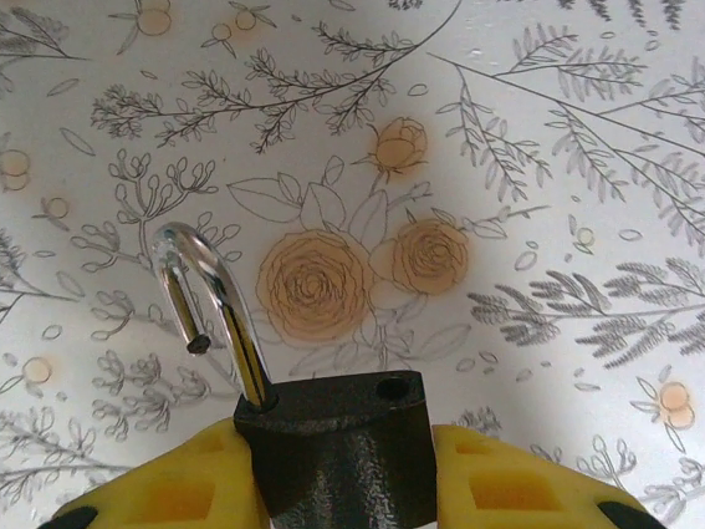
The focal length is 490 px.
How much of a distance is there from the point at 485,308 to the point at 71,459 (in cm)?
15.1

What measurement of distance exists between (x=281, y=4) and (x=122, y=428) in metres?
0.154

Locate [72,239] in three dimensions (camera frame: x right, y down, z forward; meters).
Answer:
(-0.094, -0.008, 0.159)

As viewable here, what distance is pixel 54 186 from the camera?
158 mm

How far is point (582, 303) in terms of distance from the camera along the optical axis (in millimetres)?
174

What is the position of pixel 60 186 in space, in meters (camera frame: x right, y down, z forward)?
(-0.098, -0.026, 0.159)

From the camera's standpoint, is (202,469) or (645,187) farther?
(645,187)

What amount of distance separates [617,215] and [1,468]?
0.230m

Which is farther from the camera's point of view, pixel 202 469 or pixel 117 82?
pixel 117 82

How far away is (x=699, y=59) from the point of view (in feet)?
0.580

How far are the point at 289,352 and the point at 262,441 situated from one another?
8.5cm

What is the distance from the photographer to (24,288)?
15.8cm

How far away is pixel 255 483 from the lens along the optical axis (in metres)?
0.077

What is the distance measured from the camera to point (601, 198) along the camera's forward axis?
174mm

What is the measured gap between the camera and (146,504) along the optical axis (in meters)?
0.066

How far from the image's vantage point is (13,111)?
157 millimetres

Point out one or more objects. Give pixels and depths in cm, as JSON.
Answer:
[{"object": "padlock", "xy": [337, 454], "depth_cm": 7.7}]
